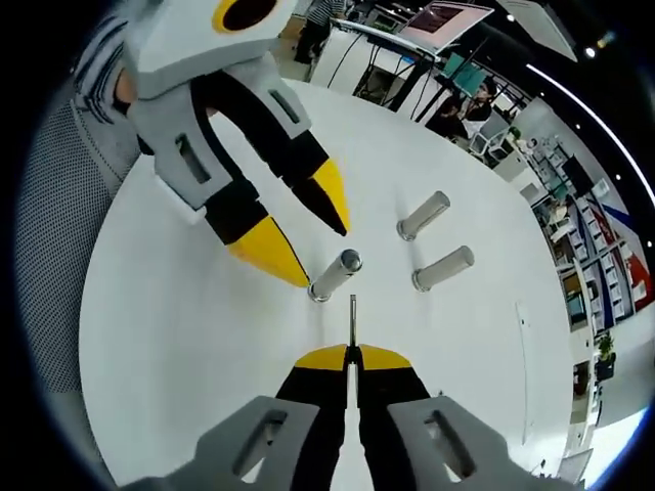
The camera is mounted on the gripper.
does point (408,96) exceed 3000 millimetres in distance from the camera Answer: No.
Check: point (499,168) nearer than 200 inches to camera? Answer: Yes.
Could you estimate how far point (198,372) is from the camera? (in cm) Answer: 10.5 centimetres.
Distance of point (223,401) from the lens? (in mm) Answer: 103 millimetres.
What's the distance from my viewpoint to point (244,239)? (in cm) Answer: 9.0 centimetres.
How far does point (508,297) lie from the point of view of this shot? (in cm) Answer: 27.6 centimetres.
